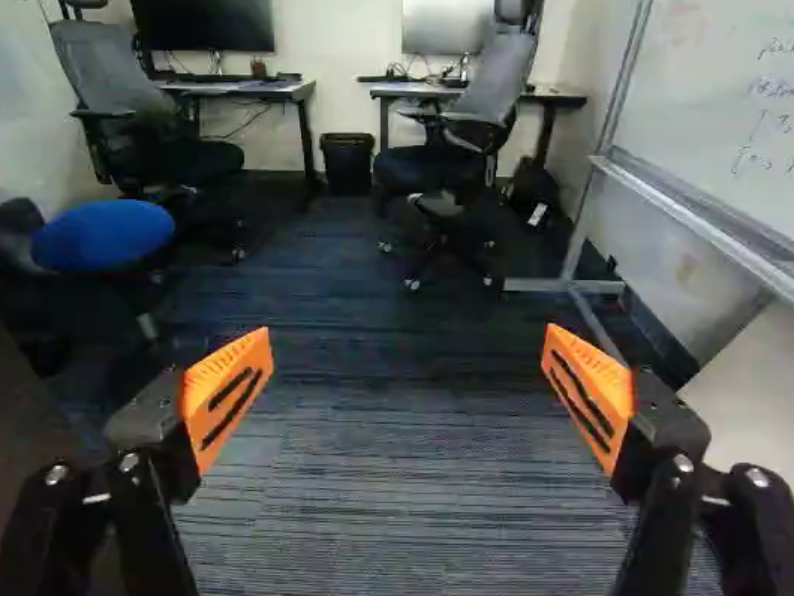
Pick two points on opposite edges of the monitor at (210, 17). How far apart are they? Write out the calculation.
True size ≈ 79.8 cm
Endpoints: (135, 17), (271, 17)
Apparent size = 271 - 135 = 136 px
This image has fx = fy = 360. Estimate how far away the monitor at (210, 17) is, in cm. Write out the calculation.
Depth = focal length × true size / apparent size = 360 × 79.8 / 136 = 211.2 cm
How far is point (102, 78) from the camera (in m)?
1.491
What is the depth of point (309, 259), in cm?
184.7
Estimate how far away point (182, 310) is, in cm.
148.9
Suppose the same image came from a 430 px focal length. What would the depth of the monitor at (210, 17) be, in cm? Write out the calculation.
Depth = focal length × true size / apparent size = 430 × 79.8 / 136 = 252.3 cm
